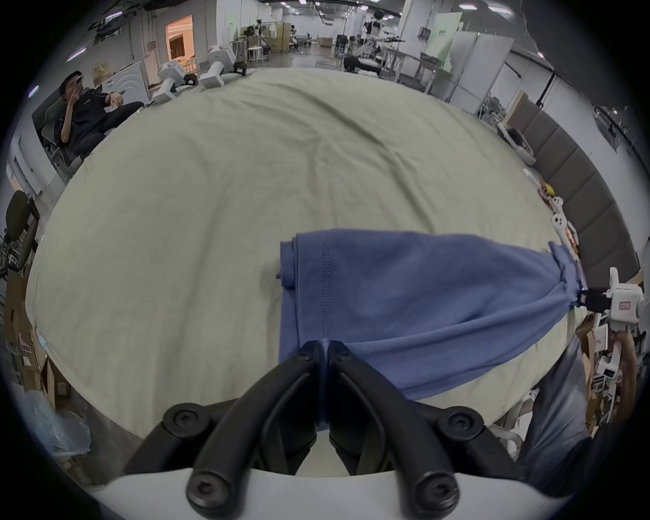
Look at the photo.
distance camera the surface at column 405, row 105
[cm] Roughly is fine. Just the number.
41
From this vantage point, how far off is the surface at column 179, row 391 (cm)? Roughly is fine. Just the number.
9
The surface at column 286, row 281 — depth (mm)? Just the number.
135
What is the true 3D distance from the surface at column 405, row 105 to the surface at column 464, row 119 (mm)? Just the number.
402
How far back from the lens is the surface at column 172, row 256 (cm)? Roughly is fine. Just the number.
14
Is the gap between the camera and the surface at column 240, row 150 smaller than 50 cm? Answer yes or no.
Yes
